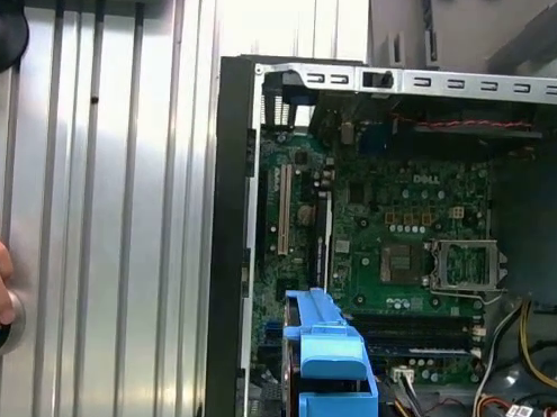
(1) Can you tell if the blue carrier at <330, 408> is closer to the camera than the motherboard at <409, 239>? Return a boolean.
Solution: true
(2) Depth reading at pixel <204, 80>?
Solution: around 465 millimetres
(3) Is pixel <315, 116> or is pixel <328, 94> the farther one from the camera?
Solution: pixel <315, 116>
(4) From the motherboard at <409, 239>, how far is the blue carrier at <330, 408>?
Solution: around 341 millimetres
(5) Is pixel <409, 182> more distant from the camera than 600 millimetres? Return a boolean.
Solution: false
